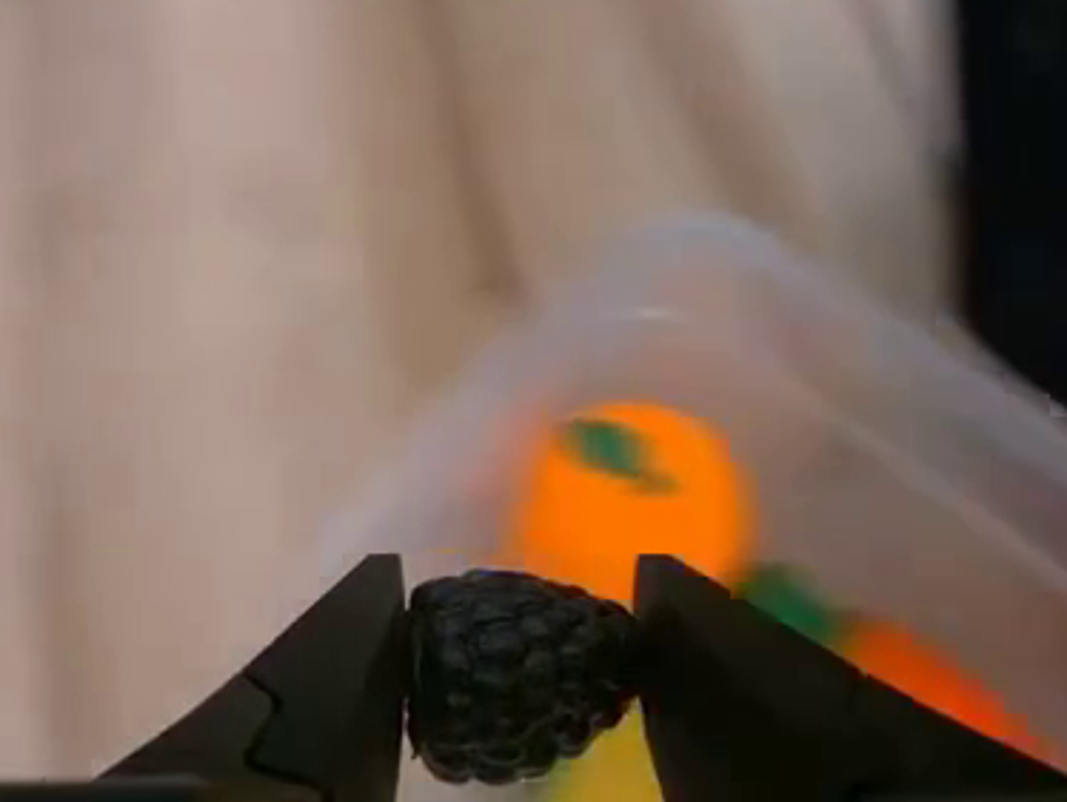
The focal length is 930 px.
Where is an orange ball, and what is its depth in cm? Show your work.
Position in the image: (637, 483)
Opposite edges: (530, 467), (752, 541)
Apparent size = √((752 − 530)² + (541 − 467)²) = 234 px
Real size ≈ 5.0 cm
Distance from the camera = focal length × real size / apparent size = 930 × 5.0 / 234 = 19.9 cm
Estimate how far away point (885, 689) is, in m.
0.073
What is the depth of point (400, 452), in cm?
25.2
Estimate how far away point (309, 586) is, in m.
0.237
